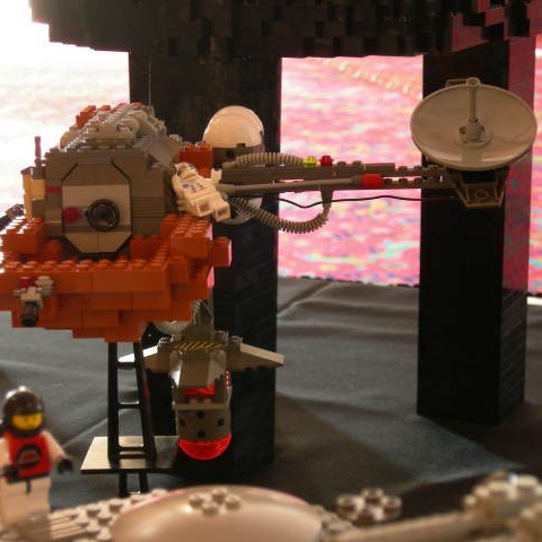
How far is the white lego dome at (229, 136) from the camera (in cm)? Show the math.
Edges: (202, 142), (261, 121)
Physical size ≈ 3.3 cm
Size in pixels = sqrt((261 - 202)^2 + (142 - 121)^2) = 63 px
Focal length ≈ 1540 px
Distance from the camera = focal length * physical size / size in pixels = 1540 * 3.3 / 63 = 80.7 cm
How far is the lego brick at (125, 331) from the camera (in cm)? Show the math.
Edges: (104, 332), (144, 331)
Physical size ≈ 1.9 cm
Size in pixels = sqrt((144 - 104)^2 + (332 - 331)^2) = 40 px
Distance from the camera = focal length * physical size / size in pixels = 1540 * 1.9 / 40 = 73.2 cm
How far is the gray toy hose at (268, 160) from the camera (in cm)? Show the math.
Edges: (224, 162), (304, 159)
Physical size ≈ 4.1 cm
Size in pixels = sqrt((304 - 224)^2 + (162 - 159)^2) = 80 px
Distance from the camera = focal length * physical size / size in pixels = 1540 * 4.1 / 80 = 78.9 cm
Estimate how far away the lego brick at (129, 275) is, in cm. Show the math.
Edges: (91, 275), (168, 275)
Physical size ≈ 3.4 cm
Size in pixels = 168 - 91 = 77 px
Distance from the camera = focal length * physical size / size in pixels = 1540 * 3.4 / 77 = 68.0 cm
